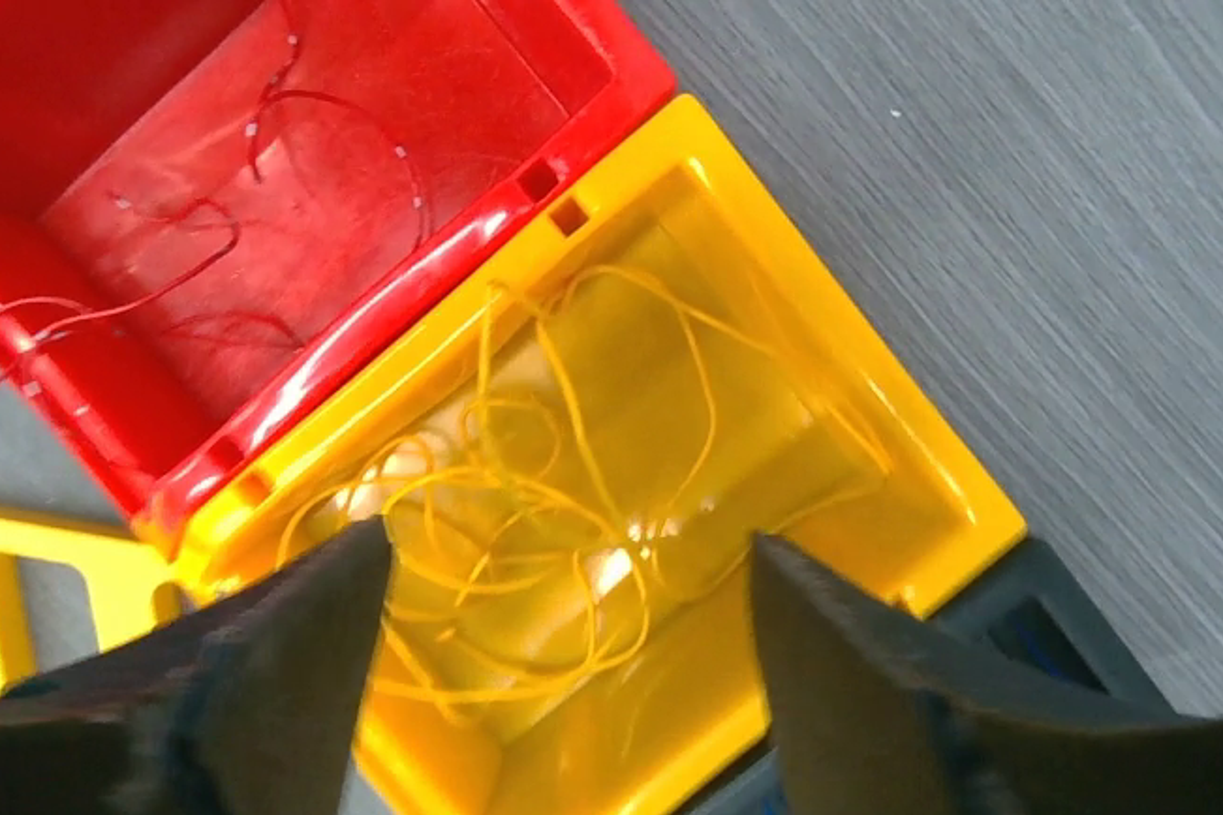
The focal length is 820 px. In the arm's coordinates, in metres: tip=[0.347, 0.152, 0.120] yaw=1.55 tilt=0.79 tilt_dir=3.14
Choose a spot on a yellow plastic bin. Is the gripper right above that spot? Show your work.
Yellow plastic bin: pixel (696, 412)
Where the gripper would land: (576, 475)
Offset right in the image ≈ 0.037 m
Offset up in the image ≈ 0.020 m
Image right, in the arm's axes = (cos(yaw), sin(yaw)) = (cos(1.55), sin(1.55)) = (0.021, 1.000)
Image up, in the arm's axes = (-sin(yaw), cos(yaw)) = (-1.000, 0.021)
Move = offset right × image right + offset up × image up = 0.037 × (0.021, 1.000) + 0.020 × (-1.000, 0.021) = (-0.019, 0.037) m
Goal = tip + move = (0.347, 0.152) + (-0.019, 0.037) = (0.328, 0.189) m
Distance to move = √((-0.019)² + 0.037²) = 0.042 m
Lined up (within 0.02 m)? 0.042 ≥ 0.02, so no
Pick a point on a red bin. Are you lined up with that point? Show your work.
Red bin: pixel (59, 136)
Where the gripper would land: (576, 475)
Offset right in the image ≈ -0.142 m
Offset up in the image ≈ 0.095 m
Image right, in the arm's axes = (cos(yaw), sin(yaw)) = (cos(1.55), sin(1.55)) = (0.021, 1.000)
Image up, in the arm's axes = (-sin(yaw), cos(yaw)) = (-1.000, 0.021)
Move = offset right × image right + offset up × image up = -0.142 × (0.021, 1.000) + 0.095 × (-1.000, 0.021) = (-0.098, -0.140) m
Goal = tip + move = (0.347, 0.152) + (-0.098, -0.140) = (0.249, 0.012) m
Distance to move = √((-0.098)² + (-0.140)²) = 0.171 m
Lined up (within 0.02 m)? 0.171 ≥ 0.02, so no
